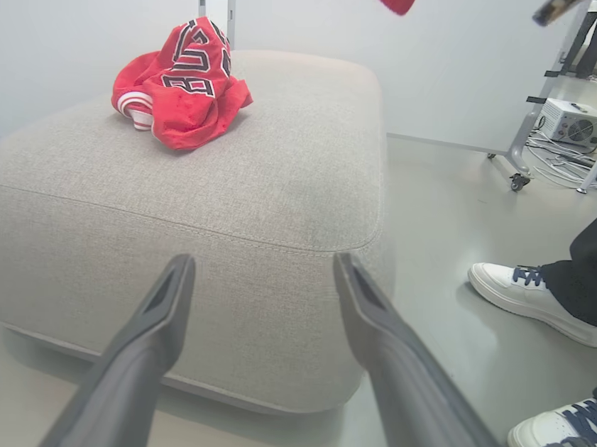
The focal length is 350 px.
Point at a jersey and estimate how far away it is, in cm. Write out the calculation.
Location: (179, 85)
Endpoints: (137, 128), (230, 56)
Size in the image = sqrt((230 - 137)**2 + (128 - 56)**2) = 118 px
Actual size ~ 13.8 cm
Distance from the camera = focal length * actual size / size in the image = 350 * 13.8 / 118 = 40.9 cm
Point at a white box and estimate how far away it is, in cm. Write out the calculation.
Location: (571, 120)
Endpoints: (565, 143), (581, 104)
Size in the image = sqrt((581 - 565)**2 + (143 - 104)**2) = 42 px
Actual size ~ 17.5 cm
Distance from the camera = focal length * actual size / size in the image = 350 * 17.5 / 42 = 145.8 cm
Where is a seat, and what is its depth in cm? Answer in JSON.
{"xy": [184, 180], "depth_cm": 34.6}
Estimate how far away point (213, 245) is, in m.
0.31
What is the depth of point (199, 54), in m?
0.38
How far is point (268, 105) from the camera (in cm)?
52.3
